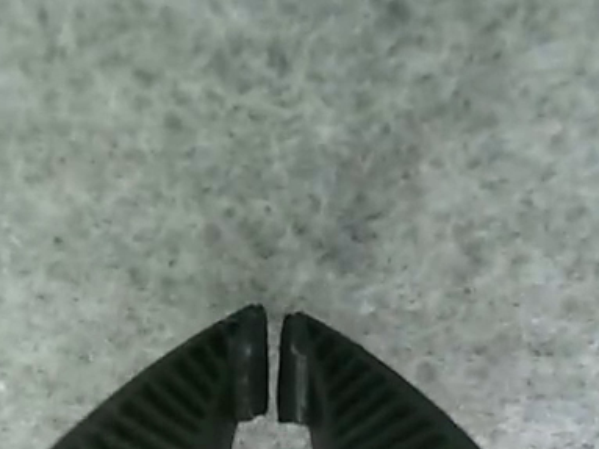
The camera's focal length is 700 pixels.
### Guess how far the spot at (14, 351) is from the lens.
Roughly 132 mm from the viewpoint.

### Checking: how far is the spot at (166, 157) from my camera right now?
The spot at (166, 157) sits about 112 mm away.

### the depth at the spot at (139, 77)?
Its depth is about 105 mm.

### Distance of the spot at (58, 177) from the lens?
The spot at (58, 177) sits about 115 mm away.

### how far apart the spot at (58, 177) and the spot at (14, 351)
roughly 37 mm

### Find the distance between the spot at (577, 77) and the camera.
Close to 100 mm.

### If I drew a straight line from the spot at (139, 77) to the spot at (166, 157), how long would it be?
Best guess: 13 mm.

